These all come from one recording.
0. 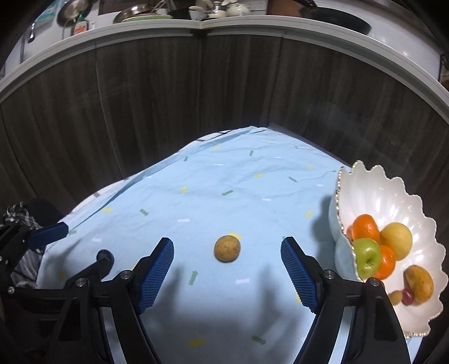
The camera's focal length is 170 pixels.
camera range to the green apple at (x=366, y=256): 0.125 m
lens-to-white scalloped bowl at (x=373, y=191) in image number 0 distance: 0.221 m
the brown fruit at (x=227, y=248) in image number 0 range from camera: 0.161 m
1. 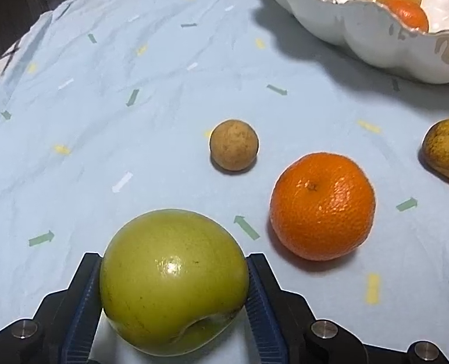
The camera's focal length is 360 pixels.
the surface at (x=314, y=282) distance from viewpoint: 0.151 m
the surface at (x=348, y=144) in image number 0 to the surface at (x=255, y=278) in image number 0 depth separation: 0.235 m
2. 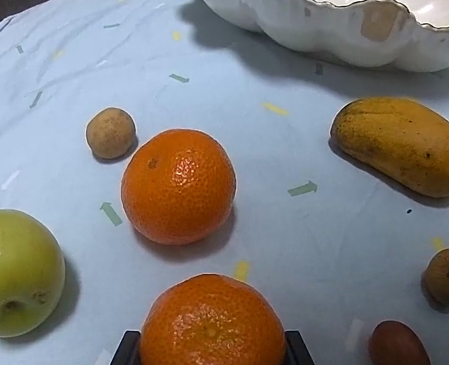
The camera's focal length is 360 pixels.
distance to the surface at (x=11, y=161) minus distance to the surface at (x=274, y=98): -0.030 m
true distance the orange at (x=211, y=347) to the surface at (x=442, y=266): 0.097 m
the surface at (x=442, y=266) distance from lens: 0.120 m
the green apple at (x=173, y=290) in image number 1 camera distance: 0.089 m
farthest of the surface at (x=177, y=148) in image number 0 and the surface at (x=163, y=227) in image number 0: the surface at (x=177, y=148) in image number 0
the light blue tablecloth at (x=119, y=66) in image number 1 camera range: 0.257 m
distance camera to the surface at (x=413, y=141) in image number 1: 0.206 m
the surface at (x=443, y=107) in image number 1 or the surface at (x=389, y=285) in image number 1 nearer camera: the surface at (x=389, y=285) in image number 1
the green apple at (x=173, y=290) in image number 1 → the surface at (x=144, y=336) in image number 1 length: 0.016 m
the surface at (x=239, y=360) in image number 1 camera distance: 0.129 m
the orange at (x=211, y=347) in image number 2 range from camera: 0.085 m
